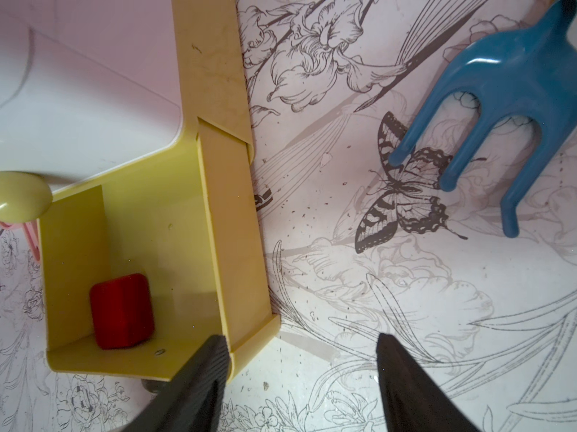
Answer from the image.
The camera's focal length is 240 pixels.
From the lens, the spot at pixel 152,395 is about 25.4 centimetres away.
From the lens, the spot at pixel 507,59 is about 12.6 centimetres away.
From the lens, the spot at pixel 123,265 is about 26.6 centimetres away.
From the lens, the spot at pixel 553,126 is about 12.0 centimetres away.
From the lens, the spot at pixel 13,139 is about 11.0 centimetres away.
